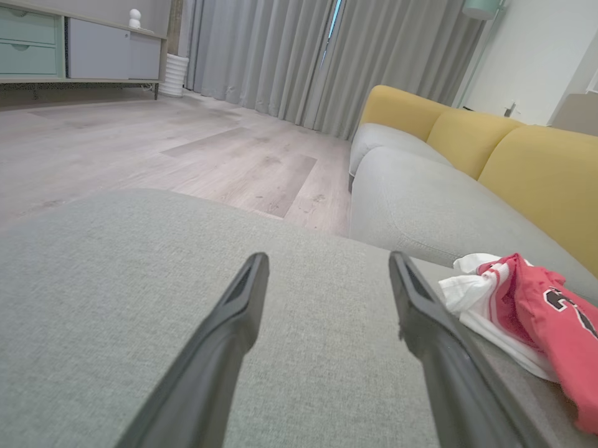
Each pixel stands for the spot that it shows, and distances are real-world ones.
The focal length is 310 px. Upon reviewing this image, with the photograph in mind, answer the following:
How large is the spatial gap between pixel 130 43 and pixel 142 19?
0.670m

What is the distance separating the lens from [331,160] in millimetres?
2441

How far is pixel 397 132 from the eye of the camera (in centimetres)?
227.9

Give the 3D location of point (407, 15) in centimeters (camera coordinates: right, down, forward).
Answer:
(108.2, -208.7, 298.6)

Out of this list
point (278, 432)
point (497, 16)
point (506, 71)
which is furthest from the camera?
point (497, 16)

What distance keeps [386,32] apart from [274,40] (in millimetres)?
1161

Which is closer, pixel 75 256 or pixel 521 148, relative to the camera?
pixel 75 256

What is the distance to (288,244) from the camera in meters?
0.363

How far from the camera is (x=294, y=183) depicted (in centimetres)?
171.7

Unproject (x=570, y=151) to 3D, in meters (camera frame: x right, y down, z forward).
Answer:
(0.927, -0.252, 0.950)

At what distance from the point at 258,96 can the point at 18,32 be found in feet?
7.486

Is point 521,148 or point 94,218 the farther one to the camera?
point 521,148

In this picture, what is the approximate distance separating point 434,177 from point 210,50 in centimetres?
323.0

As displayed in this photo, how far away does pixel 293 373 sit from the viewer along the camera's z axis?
20.1 cm

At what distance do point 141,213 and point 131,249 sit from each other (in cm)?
8.3

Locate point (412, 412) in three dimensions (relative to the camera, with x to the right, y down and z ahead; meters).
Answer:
(0.076, 0.127, 0.191)

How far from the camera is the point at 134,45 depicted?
219.6cm

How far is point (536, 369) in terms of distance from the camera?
0.792 feet

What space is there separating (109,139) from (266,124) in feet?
5.488

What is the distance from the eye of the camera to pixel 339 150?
2887mm

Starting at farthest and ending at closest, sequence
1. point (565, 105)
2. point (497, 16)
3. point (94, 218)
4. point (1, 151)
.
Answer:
point (497, 16), point (565, 105), point (1, 151), point (94, 218)

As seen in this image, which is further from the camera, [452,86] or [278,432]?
[452,86]

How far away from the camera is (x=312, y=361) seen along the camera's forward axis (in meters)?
0.212
